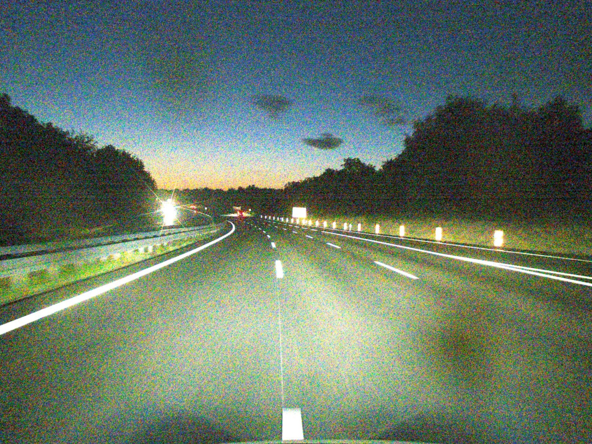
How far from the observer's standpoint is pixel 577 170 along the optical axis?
38.6 meters

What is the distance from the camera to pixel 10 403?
5034 millimetres

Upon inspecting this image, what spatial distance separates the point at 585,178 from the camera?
33379 mm

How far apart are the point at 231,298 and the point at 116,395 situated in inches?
250

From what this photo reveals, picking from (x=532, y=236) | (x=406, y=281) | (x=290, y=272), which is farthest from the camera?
(x=532, y=236)

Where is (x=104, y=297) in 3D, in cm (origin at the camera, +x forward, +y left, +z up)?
(1178, 375, -141)

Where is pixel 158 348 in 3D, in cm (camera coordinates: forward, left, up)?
(730, 167, -146)

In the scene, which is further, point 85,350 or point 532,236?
point 532,236

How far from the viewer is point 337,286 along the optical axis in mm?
14134

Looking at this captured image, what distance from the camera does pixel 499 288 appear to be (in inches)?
540

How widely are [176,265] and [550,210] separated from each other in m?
26.8

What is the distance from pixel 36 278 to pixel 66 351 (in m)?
7.89

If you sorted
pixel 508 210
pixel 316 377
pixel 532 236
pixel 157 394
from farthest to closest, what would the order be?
pixel 508 210, pixel 532 236, pixel 316 377, pixel 157 394

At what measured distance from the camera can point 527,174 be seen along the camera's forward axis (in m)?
39.6

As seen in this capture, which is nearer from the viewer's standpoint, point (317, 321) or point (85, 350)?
point (85, 350)

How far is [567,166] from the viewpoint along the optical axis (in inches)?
1498

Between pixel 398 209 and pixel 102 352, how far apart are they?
68.9 metres

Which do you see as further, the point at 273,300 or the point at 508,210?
the point at 508,210

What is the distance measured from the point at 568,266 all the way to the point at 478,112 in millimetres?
40936

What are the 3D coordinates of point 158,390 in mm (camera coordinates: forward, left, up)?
(5509, 1264, -1471)

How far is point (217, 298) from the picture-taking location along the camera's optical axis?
11801mm

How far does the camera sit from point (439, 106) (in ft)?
203

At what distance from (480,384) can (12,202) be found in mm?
73247
